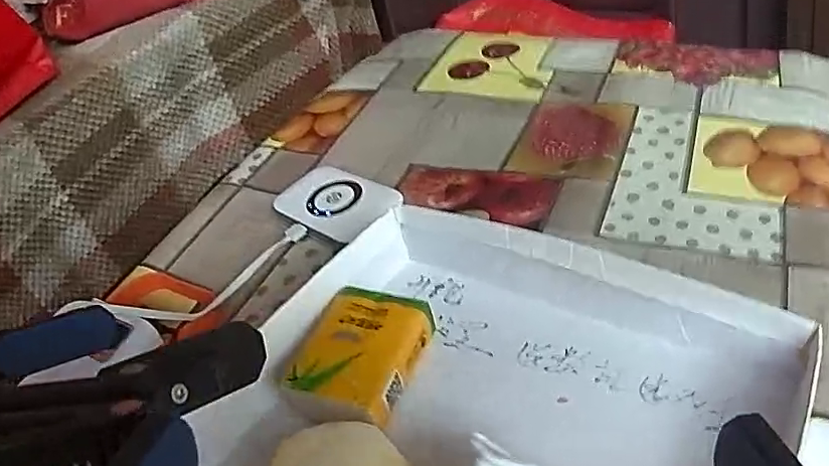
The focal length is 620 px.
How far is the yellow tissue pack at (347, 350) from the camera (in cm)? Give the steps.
True size ≈ 5.9 cm
Edge pixels: (308, 330), (408, 382)
Size in pixels = √((408 − 308)² + (382 − 330)²) = 113 px
Distance = focal length × true size / size in pixels = 620 × 5.9 / 113 = 32.4 cm
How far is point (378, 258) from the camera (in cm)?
36.9
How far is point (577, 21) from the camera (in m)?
0.836
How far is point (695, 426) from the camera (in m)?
0.266
